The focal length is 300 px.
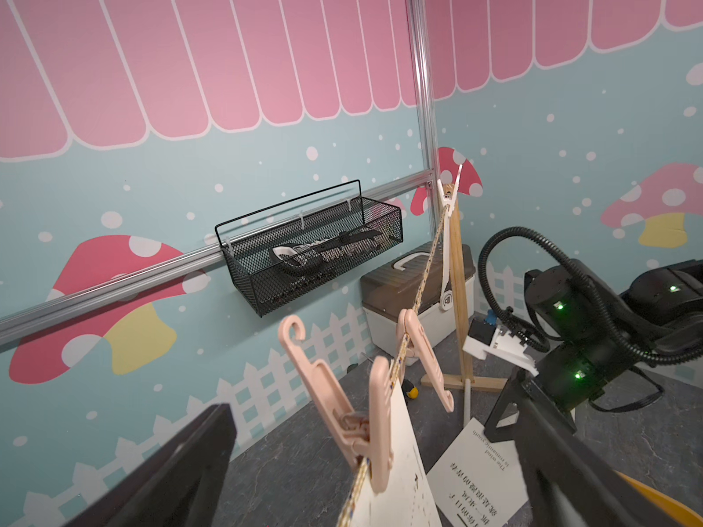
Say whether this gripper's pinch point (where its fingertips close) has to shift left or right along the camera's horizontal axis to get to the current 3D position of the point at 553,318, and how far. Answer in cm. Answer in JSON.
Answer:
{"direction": "right", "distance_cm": 20.3}

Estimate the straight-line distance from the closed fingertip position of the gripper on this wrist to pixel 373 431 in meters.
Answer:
0.016

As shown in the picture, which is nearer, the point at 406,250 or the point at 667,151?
the point at 667,151

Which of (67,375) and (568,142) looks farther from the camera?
(568,142)

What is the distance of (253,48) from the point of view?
2.016ft

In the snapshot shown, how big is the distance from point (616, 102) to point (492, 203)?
0.333 m

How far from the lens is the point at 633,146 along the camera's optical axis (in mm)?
536

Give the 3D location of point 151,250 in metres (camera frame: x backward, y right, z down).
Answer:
(-0.567, -0.363, -0.024)

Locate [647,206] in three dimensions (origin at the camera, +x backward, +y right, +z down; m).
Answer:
(-0.550, 0.600, -0.109)

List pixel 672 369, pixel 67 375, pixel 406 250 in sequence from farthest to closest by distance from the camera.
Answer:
pixel 406 250 > pixel 672 369 > pixel 67 375

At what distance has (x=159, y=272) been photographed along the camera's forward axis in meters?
0.543

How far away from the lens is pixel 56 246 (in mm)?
493

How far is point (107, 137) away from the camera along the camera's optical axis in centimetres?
51.0

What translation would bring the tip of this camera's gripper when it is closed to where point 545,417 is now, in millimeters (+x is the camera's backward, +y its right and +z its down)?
(14, 49, -6)

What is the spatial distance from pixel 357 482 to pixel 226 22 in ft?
2.434

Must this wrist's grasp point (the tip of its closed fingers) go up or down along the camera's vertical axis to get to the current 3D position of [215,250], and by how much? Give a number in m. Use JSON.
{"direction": "up", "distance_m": 0.072}

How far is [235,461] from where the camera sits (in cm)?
67.3

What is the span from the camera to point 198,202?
23.77 inches

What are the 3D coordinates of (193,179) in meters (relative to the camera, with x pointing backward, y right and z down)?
(-0.593, -0.304, -0.154)

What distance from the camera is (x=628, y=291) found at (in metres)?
0.274

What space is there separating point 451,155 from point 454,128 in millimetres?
73

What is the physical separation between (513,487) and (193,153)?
2.322 ft

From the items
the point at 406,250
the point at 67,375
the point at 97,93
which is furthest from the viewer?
the point at 406,250

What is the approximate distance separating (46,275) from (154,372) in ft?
0.759

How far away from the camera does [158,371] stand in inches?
23.94

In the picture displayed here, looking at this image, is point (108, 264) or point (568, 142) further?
point (568, 142)

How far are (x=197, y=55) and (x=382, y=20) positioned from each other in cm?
48.8
